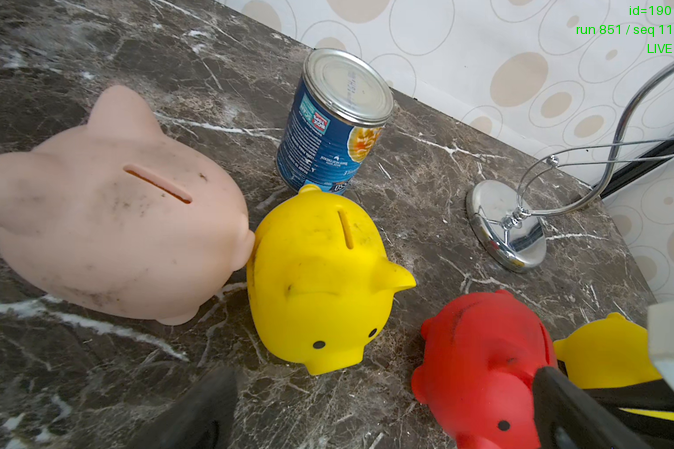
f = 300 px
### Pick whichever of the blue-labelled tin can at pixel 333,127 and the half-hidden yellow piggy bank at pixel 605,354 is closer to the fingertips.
That's the blue-labelled tin can.

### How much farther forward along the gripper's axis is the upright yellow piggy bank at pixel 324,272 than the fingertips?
Estimated 73 millimetres.

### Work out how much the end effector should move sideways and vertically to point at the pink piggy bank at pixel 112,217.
Slide 124 millimetres to the left and 26 millimetres up.

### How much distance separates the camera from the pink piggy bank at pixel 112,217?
Around 137 millimetres.

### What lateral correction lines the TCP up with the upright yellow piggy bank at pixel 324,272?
Something like 32 millimetres to the left.

